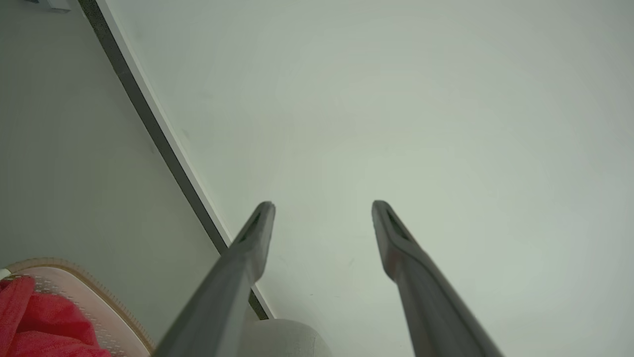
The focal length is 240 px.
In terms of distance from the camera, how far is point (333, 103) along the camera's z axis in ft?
1.91

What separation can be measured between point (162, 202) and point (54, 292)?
363 mm

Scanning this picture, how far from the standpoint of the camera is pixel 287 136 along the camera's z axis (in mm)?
625

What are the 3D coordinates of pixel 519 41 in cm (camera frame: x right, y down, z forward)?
(43.2, -31.8, 49.4)

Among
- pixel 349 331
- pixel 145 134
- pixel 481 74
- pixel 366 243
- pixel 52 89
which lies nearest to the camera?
pixel 52 89

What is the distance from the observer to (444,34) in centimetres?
50.2

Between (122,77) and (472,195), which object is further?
(472,195)

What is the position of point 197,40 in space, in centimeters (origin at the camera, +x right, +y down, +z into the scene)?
(-27.1, -33.6, 52.8)

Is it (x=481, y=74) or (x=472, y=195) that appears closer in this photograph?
(x=481, y=74)

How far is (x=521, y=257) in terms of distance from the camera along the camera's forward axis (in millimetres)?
765

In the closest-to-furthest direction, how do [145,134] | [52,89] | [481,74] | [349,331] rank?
1. [52,89]
2. [481,74]
3. [145,134]
4. [349,331]

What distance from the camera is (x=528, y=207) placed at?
68.0cm

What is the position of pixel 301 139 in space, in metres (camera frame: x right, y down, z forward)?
(-0.043, -0.132, 0.626)

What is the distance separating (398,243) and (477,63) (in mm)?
624

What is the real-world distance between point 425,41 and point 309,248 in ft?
2.11

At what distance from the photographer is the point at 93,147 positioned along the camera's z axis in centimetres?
48.4

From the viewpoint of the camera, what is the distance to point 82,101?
1.555ft

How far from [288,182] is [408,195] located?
0.35 m

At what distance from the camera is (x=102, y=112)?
515mm

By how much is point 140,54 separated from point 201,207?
16.54 inches

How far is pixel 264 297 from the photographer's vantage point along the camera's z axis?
923 millimetres

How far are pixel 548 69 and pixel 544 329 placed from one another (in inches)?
40.72

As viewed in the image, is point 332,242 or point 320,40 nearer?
point 320,40
